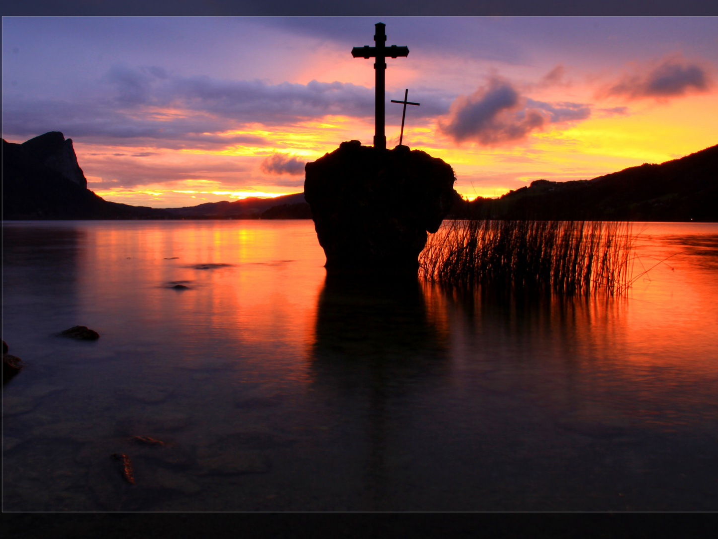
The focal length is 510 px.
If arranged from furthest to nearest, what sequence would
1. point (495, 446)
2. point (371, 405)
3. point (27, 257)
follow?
point (27, 257) > point (371, 405) > point (495, 446)

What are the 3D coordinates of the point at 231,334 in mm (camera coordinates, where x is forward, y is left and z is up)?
(5594, 1403, -714)

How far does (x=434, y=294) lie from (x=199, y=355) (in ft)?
16.2

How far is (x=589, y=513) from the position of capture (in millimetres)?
2180

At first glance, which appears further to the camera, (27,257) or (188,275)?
(27,257)

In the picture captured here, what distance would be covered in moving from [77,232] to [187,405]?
40.2 m

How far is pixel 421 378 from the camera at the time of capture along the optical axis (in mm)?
4040

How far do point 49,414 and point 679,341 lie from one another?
5.82 m

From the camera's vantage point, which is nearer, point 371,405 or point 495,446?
point 495,446

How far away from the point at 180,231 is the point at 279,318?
128 feet

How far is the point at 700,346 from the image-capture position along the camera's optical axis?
520 centimetres

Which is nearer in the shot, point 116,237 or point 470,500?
point 470,500

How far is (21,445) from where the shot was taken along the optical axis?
2801 mm

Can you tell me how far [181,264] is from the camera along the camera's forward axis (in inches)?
548

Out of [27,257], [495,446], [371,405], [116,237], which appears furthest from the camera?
[116,237]

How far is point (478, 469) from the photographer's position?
100 inches

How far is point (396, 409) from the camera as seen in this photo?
11.0 ft

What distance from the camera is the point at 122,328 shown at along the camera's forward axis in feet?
19.2

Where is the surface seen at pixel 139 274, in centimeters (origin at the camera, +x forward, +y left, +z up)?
(1143, 492, -11)

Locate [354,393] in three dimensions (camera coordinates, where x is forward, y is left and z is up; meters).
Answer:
(3.67, 0.03, -0.89)

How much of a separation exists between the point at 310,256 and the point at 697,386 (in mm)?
13646

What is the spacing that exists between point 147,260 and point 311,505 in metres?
14.2

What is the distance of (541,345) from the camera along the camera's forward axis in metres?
5.24
